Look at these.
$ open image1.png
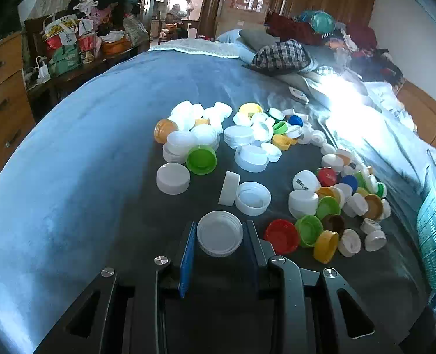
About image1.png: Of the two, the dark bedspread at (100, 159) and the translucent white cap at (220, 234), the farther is the dark bedspread.
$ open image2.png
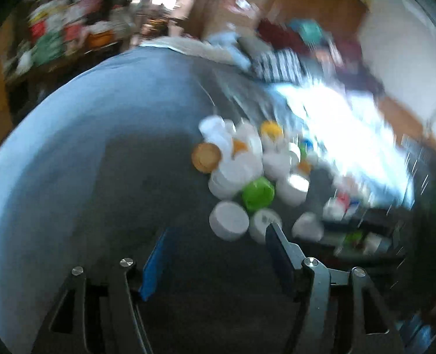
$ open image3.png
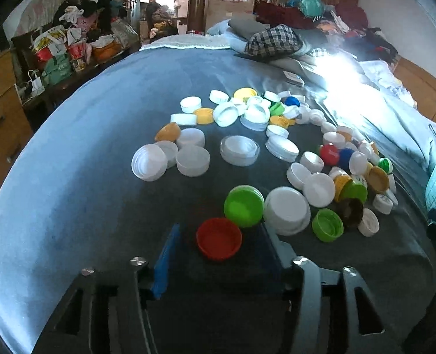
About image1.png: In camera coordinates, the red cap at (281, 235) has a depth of 13.6 centimetres.
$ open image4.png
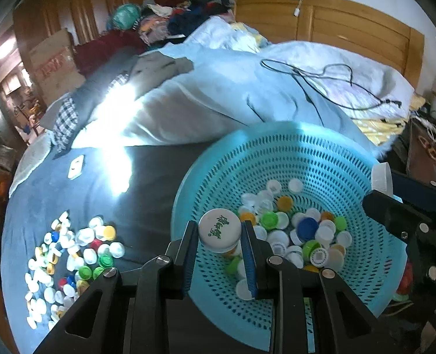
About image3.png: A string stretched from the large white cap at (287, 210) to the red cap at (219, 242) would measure 5.6 centimetres.
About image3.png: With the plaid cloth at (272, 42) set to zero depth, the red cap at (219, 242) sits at -40.7 centimetres.
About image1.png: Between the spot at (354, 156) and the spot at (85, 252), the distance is 40.7 centimetres.
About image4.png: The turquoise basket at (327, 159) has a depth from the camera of 30.3 centimetres.
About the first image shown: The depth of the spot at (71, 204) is 12.3 centimetres.
